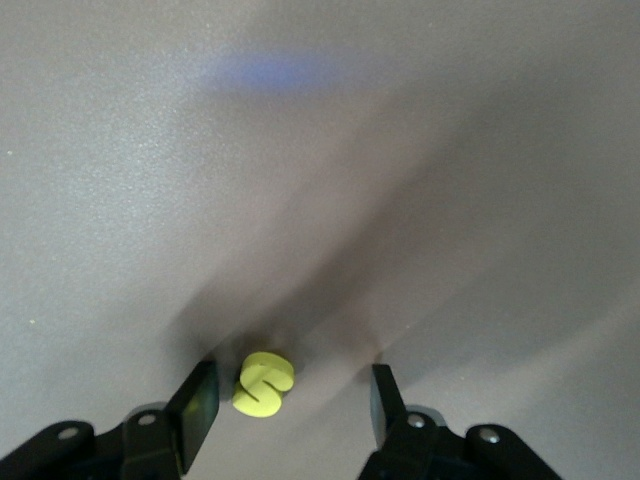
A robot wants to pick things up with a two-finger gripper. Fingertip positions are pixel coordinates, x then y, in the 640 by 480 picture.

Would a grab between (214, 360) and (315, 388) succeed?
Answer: Yes

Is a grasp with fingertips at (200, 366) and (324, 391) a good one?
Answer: Yes

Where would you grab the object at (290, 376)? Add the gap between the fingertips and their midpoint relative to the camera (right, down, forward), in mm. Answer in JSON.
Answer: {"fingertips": [[207, 371], [318, 385]], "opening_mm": 44, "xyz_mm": [-23, 54, 152]}

